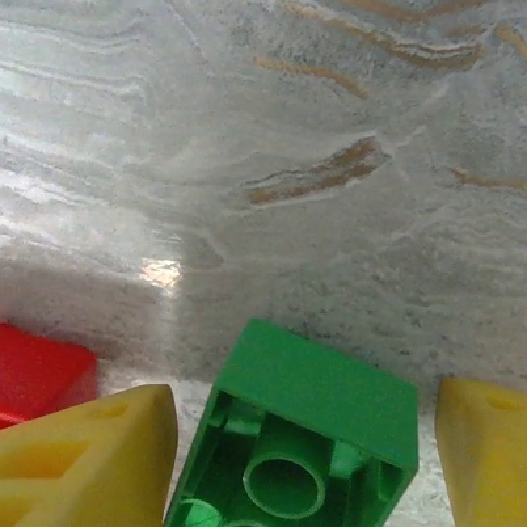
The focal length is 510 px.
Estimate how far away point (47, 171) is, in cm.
9.4
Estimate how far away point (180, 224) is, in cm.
9.2
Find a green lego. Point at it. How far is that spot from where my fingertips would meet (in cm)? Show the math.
Where the fingertips would meet: at (307, 406), depth ≈ 9.3 cm
Green lego: at (304, 442), depth ≈ 7.7 cm
Forward = object depth - fingertip depth = 7.7 - 9.3 = -1.6 cm
Right of the fingertips ≈ -0.1 cm
Down from the fingertips ≈ -0.1 cm
Total distance = √(forward² + right² + down²) = √((-1.6)² + (-0.1)² + (-0.1)²) = 1.6 cm
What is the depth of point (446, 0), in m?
0.073
